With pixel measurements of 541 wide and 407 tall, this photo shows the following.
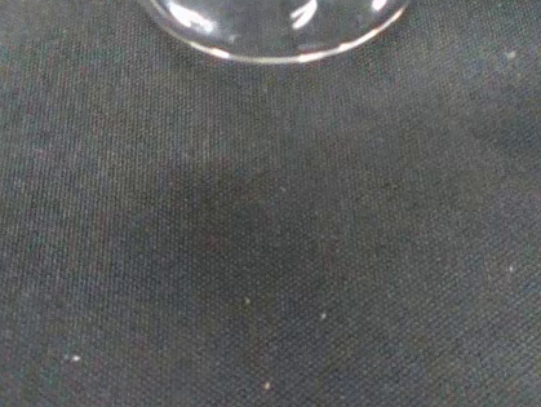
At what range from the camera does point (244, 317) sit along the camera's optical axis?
0.12 m

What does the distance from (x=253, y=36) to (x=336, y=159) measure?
0.03 meters

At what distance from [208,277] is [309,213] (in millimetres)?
20

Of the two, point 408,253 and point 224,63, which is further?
point 224,63

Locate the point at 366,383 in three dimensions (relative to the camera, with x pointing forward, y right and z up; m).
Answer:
(0.119, 0.014, -0.027)

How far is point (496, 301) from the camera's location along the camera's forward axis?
0.13 meters

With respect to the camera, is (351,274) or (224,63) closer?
(351,274)

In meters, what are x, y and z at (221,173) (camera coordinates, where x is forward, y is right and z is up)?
(0.139, -0.009, 0.005)

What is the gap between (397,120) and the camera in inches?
5.68

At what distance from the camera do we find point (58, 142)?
143mm

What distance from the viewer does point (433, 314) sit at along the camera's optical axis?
4.91 inches

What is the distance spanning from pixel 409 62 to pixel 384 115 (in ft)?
0.05

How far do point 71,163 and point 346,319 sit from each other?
0.185 feet

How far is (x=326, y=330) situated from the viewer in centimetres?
12.4

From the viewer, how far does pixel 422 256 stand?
0.13m

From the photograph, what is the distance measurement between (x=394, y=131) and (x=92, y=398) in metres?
0.07

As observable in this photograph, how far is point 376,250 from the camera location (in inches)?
5.15

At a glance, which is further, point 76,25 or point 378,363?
point 76,25

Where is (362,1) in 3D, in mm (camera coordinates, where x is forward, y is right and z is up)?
(156, 18, 40)

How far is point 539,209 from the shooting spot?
0.13 m
